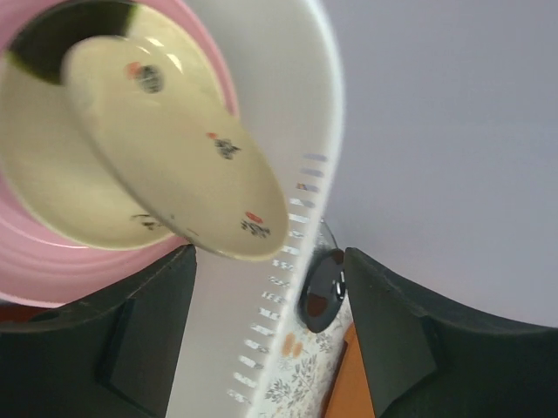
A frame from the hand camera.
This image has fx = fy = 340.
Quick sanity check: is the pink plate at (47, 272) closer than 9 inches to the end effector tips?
Yes.
